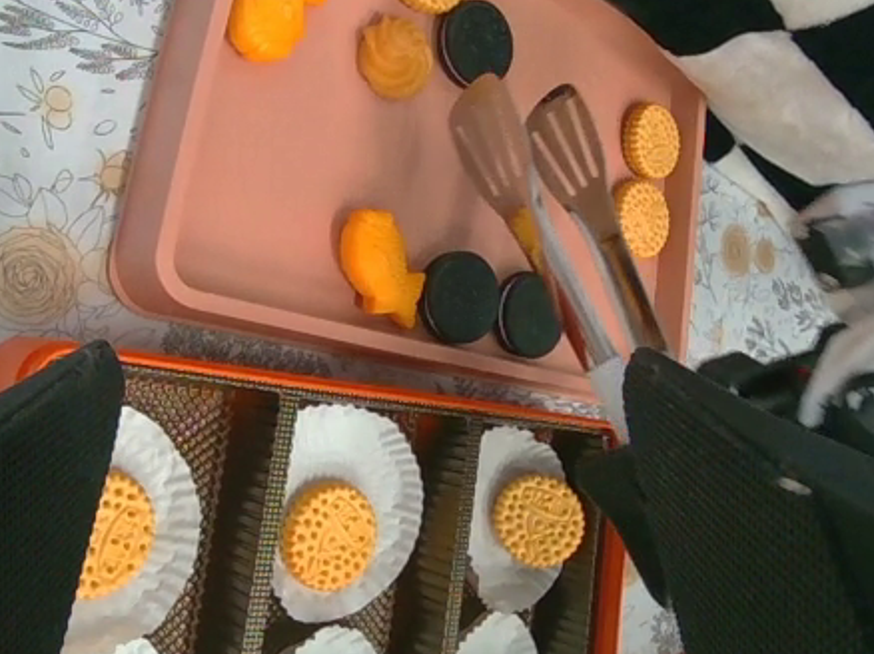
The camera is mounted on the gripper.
Since the pink tray near (x=274, y=146) won't move, the black cookie near (x=461, y=292) must go to the left in the image to meet it.
Sideways direction for the orange cookie near (x=332, y=521) to reach alignment with the gripper, in image terms: right.
In this shot, the vertical image direction of the black cookie near (x=461, y=292) with respect to the pink tray near (x=274, y=146) is down.
The answer for where the orange cookie near (x=332, y=521) is vertically in the image relative to the pink tray near (x=274, y=146) is down.
